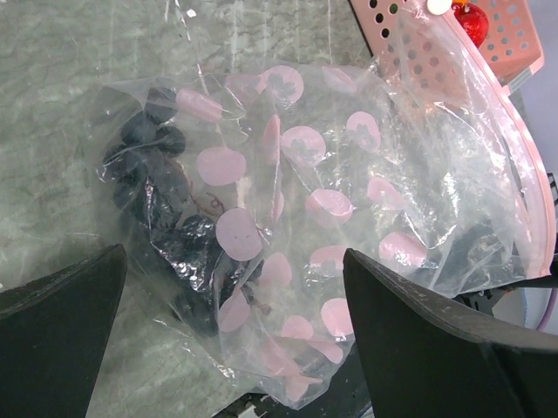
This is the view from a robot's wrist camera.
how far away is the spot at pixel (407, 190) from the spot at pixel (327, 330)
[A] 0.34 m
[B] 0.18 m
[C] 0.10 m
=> C
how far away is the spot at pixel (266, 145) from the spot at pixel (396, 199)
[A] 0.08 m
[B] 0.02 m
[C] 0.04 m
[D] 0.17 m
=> A
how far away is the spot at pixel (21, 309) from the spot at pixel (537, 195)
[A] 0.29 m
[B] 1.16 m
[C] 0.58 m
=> A
